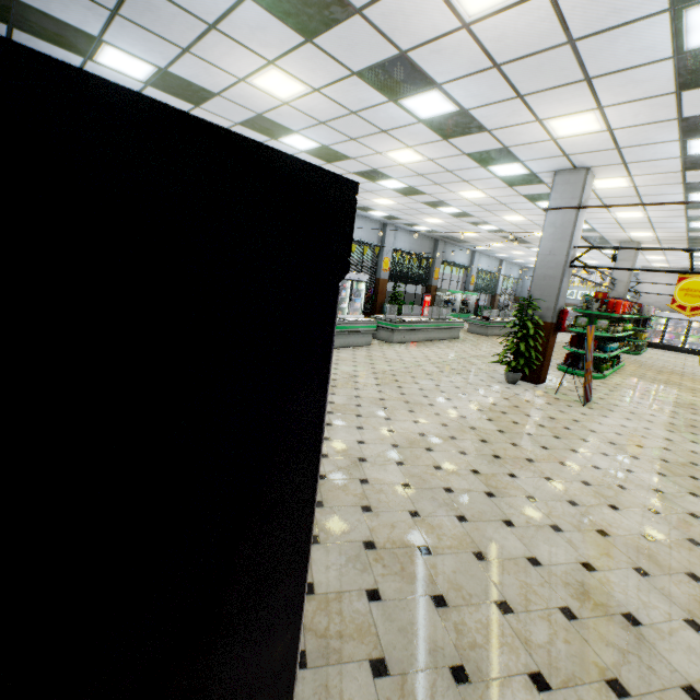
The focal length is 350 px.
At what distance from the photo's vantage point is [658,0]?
11.2 ft

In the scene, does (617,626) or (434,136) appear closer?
(617,626)

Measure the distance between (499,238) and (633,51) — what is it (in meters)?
15.4

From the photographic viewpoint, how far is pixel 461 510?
3.34m

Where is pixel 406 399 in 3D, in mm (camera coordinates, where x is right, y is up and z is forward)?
(1025, -906, 6371)

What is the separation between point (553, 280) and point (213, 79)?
8.03 metres

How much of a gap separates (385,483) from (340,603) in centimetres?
147

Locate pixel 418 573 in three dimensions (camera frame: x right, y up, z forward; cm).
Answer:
(50, -162, 254)

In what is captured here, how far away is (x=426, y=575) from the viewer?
8.30ft

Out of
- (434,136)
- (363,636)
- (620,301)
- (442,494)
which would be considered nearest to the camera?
(363,636)

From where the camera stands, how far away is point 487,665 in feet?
6.46

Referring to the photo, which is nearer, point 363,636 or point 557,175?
point 363,636

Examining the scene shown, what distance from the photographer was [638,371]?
12.6 meters

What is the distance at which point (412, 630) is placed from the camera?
6.94 feet

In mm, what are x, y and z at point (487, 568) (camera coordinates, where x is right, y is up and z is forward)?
(1046, -1663, 2668)

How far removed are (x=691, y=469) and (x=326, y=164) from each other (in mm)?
9894

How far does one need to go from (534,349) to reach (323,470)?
7.03 m

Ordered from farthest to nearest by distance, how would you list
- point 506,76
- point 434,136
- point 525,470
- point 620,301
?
point 620,301, point 434,136, point 506,76, point 525,470

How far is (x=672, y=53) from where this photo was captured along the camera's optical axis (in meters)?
4.05

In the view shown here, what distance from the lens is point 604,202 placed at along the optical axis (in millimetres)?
10086

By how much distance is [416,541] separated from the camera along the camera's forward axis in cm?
285

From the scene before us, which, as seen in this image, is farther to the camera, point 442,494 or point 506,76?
point 506,76

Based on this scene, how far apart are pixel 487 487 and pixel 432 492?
0.68 meters
